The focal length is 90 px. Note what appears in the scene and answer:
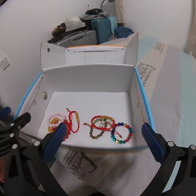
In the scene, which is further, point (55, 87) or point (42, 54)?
point (55, 87)

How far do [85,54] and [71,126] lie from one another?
39.0cm

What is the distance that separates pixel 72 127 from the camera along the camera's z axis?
0.912 feet

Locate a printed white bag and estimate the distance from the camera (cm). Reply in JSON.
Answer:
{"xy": [80, 162], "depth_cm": 21.5}

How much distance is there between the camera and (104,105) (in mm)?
320

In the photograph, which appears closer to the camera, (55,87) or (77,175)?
(77,175)

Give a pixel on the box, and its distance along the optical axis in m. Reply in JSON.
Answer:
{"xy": [87, 78], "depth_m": 0.321}

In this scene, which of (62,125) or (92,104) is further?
(92,104)

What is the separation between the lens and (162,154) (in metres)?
0.051

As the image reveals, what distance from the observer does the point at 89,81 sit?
32.9cm

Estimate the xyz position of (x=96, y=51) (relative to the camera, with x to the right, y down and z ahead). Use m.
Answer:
(-0.013, -0.259, 0.468)

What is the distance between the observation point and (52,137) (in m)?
0.074

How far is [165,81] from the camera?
380mm

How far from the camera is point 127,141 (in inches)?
9.08

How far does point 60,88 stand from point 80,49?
0.261 m

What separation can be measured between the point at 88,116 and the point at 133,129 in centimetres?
14.7

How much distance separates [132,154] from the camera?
0.681 feet

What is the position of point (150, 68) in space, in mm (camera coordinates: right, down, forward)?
(302, -178, 466)

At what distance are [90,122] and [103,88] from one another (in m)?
0.137

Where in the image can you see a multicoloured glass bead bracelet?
(121,134)
